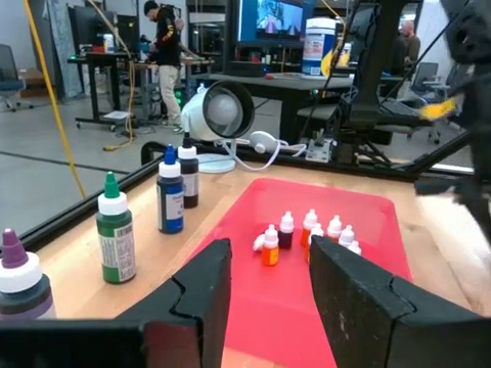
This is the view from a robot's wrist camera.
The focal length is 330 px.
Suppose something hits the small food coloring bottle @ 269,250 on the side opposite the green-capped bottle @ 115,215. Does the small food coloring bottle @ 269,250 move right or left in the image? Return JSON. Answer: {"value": "left"}
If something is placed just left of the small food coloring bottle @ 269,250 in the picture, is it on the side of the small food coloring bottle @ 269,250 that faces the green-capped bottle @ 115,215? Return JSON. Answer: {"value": "yes"}
